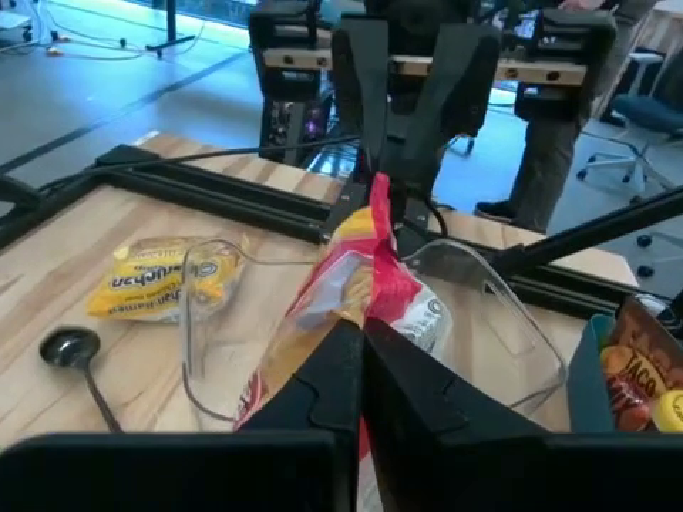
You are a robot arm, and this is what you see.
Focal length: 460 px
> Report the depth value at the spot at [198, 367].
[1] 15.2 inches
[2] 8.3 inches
[1]
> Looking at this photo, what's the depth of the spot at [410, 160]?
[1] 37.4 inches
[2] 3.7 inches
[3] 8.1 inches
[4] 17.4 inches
[3]
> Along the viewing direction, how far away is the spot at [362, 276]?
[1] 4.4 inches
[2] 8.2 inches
[1]
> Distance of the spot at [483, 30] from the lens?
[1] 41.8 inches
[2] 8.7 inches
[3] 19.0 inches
[2]
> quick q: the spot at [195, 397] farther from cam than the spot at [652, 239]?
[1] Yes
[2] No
[2]
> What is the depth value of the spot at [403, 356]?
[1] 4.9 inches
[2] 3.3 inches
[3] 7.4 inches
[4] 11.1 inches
[2]
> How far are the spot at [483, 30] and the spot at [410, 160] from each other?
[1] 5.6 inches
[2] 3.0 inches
[2]
